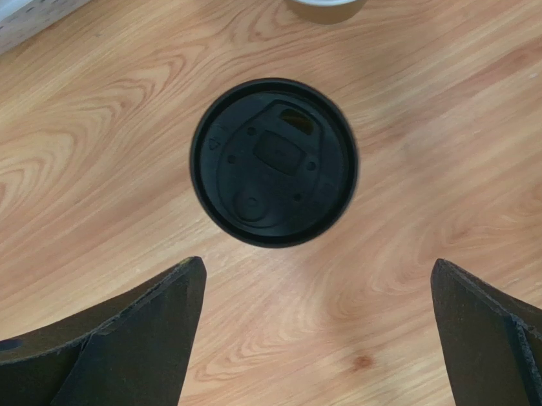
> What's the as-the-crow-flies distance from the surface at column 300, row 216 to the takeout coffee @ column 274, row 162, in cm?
about 3.0 cm
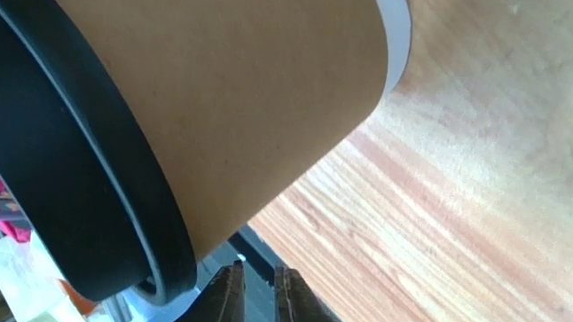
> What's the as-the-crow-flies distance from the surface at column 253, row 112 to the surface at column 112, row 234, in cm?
about 3.9 cm
